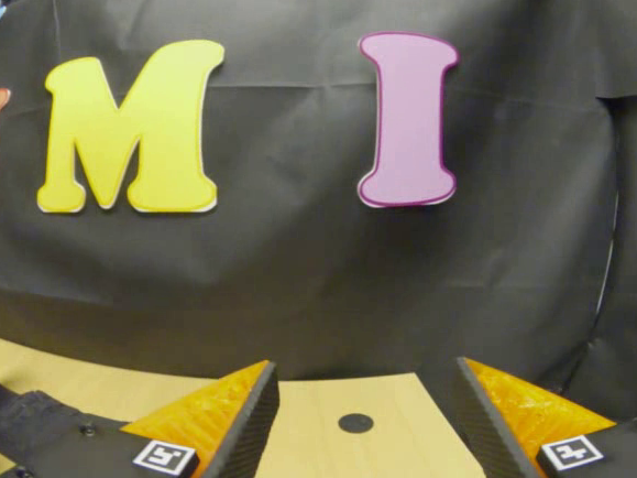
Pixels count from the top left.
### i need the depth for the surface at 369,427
Roughly 49.0cm from the viewpoint.

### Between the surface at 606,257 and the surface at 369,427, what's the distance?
About 64.5cm apart.

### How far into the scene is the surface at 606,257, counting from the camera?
60.2cm, roughly.

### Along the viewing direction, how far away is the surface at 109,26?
The surface at 109,26 sits about 50.8cm away.

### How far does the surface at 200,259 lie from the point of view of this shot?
That's 57.7cm.

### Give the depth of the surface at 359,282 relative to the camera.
It's 61.8cm away.

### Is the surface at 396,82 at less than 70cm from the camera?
Yes

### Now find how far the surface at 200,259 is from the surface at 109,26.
It comes to 57.2cm.

